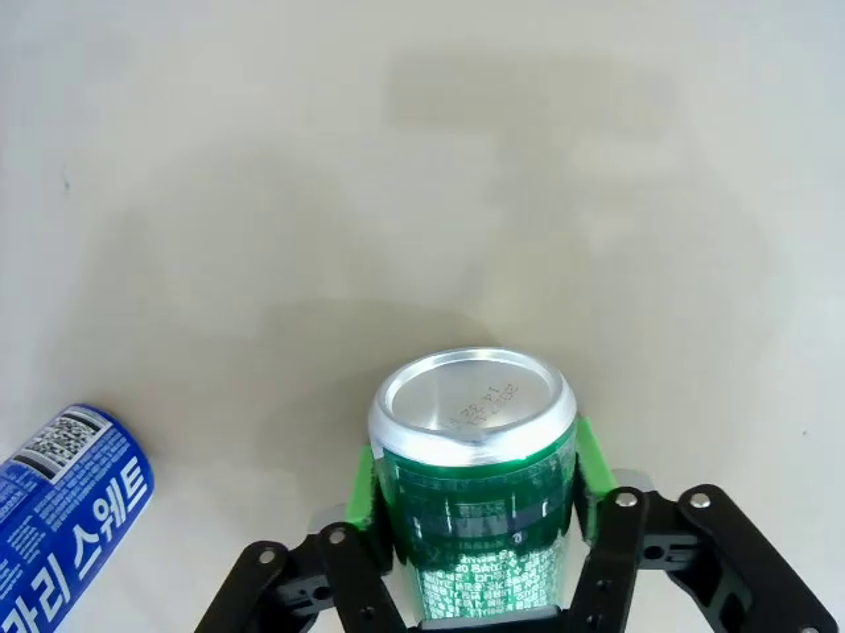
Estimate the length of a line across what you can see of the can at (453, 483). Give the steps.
Actual span ~ 4.7 cm
Endpoints: (380, 483), (571, 483)
Apparent span = 571 - 380 = 191 px
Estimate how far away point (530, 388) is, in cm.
11.4
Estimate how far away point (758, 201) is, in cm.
11.8
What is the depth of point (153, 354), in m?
0.145
